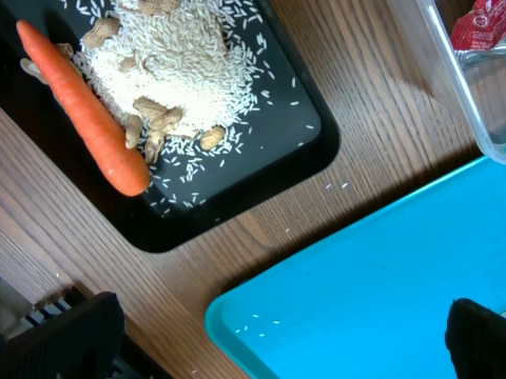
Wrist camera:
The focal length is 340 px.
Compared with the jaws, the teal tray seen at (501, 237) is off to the right.
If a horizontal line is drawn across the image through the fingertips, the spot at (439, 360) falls below it.
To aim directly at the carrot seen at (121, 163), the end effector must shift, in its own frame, down.
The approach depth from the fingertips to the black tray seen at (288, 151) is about 19.3 cm.
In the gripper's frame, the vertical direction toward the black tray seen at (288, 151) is down.
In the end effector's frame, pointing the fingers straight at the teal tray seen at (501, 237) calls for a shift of 19.8 cm right and 10.4 cm down.
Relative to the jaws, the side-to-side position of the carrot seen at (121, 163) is 12.3 cm left.
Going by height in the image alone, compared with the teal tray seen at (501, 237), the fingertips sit lower.
